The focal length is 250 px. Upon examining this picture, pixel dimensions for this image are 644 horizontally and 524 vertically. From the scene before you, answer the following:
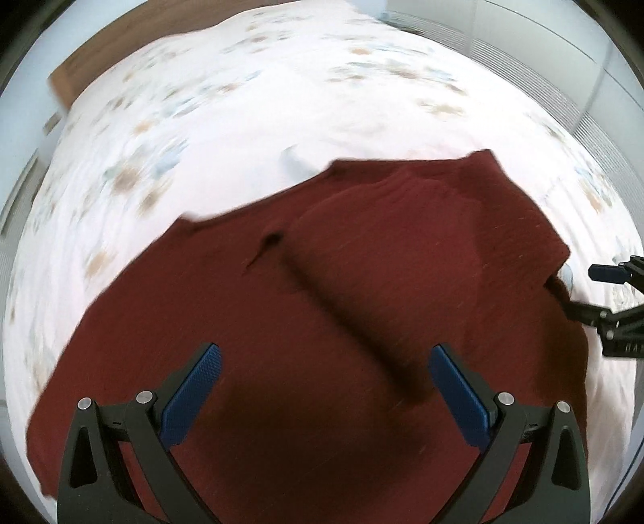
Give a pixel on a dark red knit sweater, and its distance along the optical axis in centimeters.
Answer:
(282, 323), 18.7 centimeters

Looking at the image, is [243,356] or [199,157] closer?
[243,356]

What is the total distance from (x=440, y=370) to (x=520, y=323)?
5.82 inches

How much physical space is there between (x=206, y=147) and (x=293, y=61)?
1.316 feet

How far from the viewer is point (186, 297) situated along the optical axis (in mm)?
199

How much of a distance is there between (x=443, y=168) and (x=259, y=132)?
0.826 feet

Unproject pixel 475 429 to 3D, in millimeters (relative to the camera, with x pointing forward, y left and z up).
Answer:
(61, -51, -54)

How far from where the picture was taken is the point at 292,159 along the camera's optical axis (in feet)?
0.900

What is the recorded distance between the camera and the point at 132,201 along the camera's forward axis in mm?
274

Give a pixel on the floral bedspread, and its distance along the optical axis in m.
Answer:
[282,101], 0.349 m

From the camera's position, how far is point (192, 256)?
214mm

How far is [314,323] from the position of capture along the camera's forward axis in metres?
0.185

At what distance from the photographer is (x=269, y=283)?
7.96 inches

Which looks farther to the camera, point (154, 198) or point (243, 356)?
point (154, 198)

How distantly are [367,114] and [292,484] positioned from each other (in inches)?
17.38

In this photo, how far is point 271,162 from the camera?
0.901ft

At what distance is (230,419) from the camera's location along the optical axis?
15.2 cm

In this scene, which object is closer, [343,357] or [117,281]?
[343,357]

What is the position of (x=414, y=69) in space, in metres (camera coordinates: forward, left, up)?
(0.418, -0.211, 0.483)

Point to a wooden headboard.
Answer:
[89,65]
